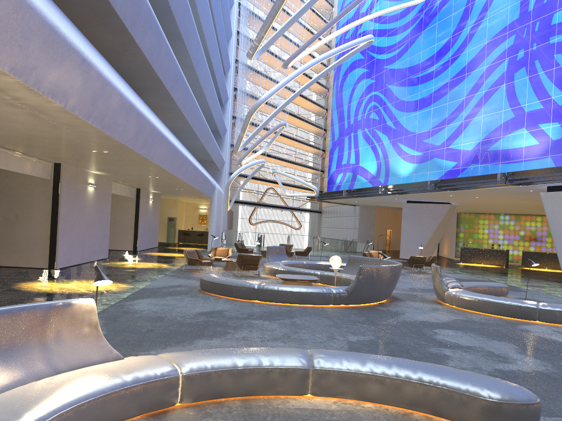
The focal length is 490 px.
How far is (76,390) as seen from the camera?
3.84 metres

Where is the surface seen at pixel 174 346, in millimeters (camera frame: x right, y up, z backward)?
(-1512, -1697, -6925)

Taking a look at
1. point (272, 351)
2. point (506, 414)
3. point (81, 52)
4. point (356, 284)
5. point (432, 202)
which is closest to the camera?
point (506, 414)

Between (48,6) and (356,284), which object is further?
(356,284)

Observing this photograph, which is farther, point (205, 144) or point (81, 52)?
point (205, 144)

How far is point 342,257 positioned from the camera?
31813 mm

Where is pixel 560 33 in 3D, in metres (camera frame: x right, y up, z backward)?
(12.05, 8.36, -21.00)

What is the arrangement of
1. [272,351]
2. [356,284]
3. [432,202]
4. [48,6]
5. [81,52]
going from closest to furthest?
1. [272,351]
2. [48,6]
3. [81,52]
4. [356,284]
5. [432,202]

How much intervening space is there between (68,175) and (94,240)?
12.1 feet

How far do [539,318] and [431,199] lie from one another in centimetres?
2219

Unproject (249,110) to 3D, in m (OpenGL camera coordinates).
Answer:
(-1.56, 5.76, -23.99)

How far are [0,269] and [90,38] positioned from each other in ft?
24.3

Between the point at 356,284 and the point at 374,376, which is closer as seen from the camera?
the point at 374,376

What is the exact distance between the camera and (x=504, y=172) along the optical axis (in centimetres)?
2137

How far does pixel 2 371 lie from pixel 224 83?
3278cm

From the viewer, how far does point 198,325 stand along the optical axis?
27.6 feet

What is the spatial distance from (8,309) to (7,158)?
34.3 feet

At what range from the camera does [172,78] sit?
15532mm

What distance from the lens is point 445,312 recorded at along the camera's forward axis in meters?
11.4

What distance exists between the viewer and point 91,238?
18.8m

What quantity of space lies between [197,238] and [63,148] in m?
27.0

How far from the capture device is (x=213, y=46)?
26.8m

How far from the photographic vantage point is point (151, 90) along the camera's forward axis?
61.3 feet
